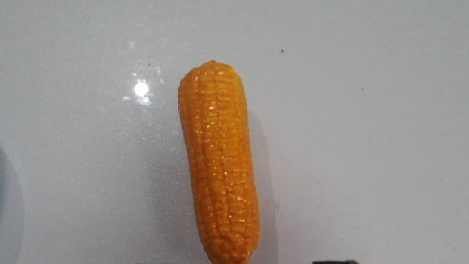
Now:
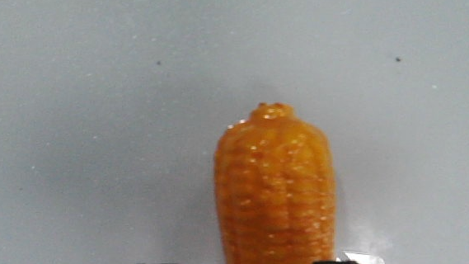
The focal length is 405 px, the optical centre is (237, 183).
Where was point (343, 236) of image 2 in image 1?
[261, 146]
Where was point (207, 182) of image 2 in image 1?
[178, 124]
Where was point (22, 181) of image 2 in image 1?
[67, 135]
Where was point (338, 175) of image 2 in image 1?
[254, 112]
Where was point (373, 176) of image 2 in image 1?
[274, 111]
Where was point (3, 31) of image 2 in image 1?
[63, 59]
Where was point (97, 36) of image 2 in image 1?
[115, 57]
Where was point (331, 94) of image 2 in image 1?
[245, 72]
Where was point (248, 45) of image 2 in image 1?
[197, 53]
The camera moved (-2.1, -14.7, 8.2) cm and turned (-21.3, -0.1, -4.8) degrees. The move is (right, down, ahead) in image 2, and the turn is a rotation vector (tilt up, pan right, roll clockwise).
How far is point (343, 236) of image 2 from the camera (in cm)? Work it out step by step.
Same point in image 1: (261, 146)
Lens distortion: small
Without the rotation = (261, 146) rotated by (21.3, 0.1, 4.8) degrees = (275, -16)
Disparity in y = -16 - 236 = -252 px
Pixels from centre = -16 - 183 = -199 px
Depth = (focal length * move down - pixels from centre * move ahead) / disparity = (405 * (-14.7) - (-199) * 8.2) / (-252) = (-5953.5 - (-1631.8)) / (-252) = -4321.7 / (-252) = 17.1 cm
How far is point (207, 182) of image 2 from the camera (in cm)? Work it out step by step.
Same point in image 1: (178, 124)
Lens distortion: small
Without the rotation = (178, 124) rotated by (21.3, 0.1, 4.8) degrees = (183, -53)
Disparity in y = -53 - 182 = -235 px
Pixels from centre = -53 - 183 = -236 px
Depth = (focal length * move down - pixels from centre * move ahead) / disparity = (405 * (-14.7) - (-236) * 8.2) / (-235) = (-5953.5 - (-1935.2)) / (-235) = -4018.3 / (-235) = 17.1 cm
